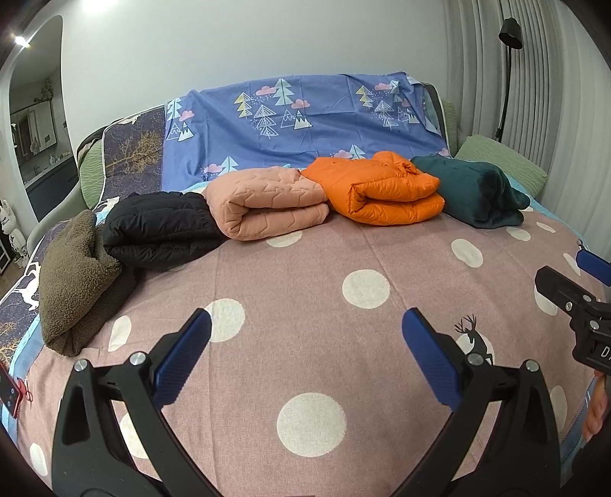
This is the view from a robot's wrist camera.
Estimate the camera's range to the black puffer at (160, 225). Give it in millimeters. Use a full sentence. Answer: The z-distance from the camera to the black puffer at (160, 225) is 345 mm.
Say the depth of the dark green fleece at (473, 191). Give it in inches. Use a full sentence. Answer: The estimated depth of the dark green fleece at (473, 191) from the camera is 15.1 in.
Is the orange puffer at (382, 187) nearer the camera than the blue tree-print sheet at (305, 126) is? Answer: yes
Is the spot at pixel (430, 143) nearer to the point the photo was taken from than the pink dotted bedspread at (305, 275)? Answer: no
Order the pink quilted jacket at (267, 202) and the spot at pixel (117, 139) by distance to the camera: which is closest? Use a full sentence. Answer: Of the pink quilted jacket at (267, 202) and the spot at pixel (117, 139), the shallower in depth is the pink quilted jacket at (267, 202).
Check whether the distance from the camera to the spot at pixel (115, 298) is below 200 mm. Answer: no
